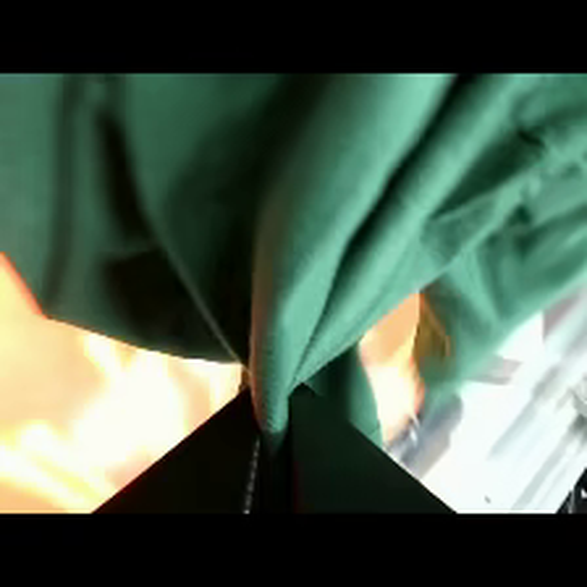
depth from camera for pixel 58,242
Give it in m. 0.200 m.
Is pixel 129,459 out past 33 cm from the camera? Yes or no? No
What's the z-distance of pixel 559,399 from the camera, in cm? I'd say 56.2 cm.
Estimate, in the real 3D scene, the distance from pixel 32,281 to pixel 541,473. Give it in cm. Approximately 55.6 cm.
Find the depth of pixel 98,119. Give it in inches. That's 7.5 in.
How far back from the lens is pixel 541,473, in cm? Looks like 60.9 cm.
